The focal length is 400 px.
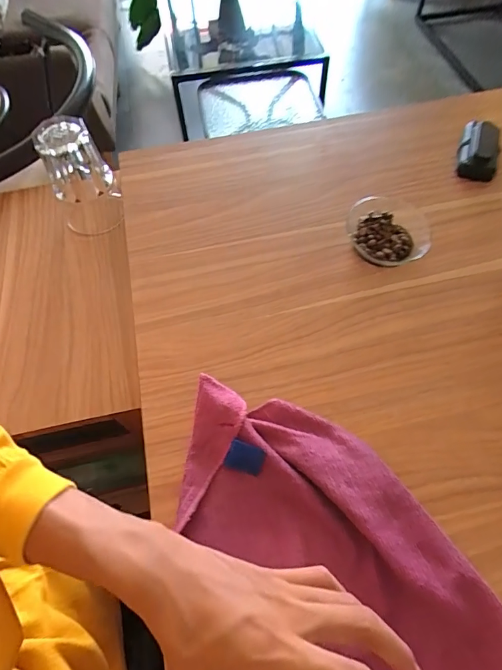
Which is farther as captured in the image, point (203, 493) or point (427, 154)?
point (427, 154)

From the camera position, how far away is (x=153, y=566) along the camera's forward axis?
25.1 cm

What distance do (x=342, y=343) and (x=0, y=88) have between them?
1477mm

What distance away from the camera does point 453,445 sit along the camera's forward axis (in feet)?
1.27

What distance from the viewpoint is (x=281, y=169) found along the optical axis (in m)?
0.58

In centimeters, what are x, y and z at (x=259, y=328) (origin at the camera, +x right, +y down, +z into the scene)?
(1.0, -0.8, 46.1)

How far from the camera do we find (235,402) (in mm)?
399

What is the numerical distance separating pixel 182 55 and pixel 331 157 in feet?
4.15

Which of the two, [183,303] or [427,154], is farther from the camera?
[427,154]

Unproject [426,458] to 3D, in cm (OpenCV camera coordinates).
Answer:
(16.7, 11.8, 38.4)

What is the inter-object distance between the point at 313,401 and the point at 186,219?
0.988 ft

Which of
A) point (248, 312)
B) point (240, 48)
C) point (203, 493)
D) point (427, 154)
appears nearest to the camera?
point (203, 493)

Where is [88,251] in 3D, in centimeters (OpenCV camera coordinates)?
(-23.6, -12.1, 58.5)

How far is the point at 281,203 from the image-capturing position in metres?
0.55

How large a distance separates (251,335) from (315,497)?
0.599 ft

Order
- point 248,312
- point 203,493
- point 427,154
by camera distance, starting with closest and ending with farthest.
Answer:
point 203,493, point 248,312, point 427,154

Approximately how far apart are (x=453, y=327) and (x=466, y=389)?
7.4 centimetres

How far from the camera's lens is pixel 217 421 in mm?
392

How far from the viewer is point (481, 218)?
0.52 meters

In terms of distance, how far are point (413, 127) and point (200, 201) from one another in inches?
13.55

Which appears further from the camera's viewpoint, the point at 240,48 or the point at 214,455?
the point at 240,48

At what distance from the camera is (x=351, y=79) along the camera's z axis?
2.13 meters

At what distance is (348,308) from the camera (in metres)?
0.47
